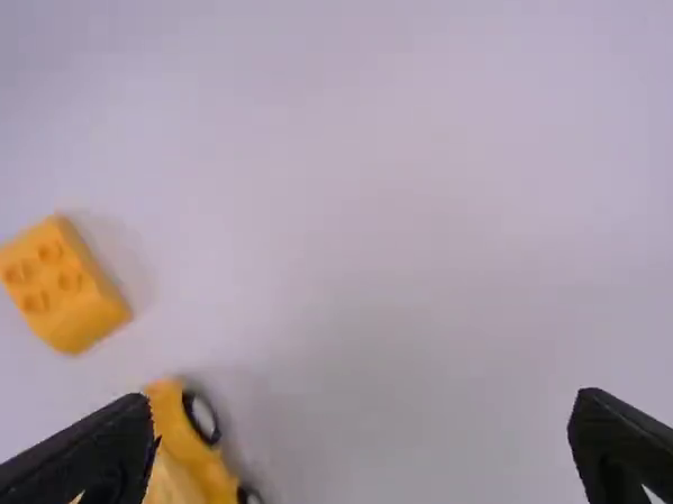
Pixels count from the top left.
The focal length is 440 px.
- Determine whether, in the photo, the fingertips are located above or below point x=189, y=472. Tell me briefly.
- In the photo, the fingertips are above point x=189, y=472.
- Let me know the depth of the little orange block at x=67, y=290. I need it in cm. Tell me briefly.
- I'd estimate 19 cm.
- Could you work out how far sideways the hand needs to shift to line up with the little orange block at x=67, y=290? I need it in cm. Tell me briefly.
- 13 cm to the left, more or less.
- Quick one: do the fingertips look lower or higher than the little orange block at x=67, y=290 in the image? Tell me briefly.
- The fingertips are lower in the image.
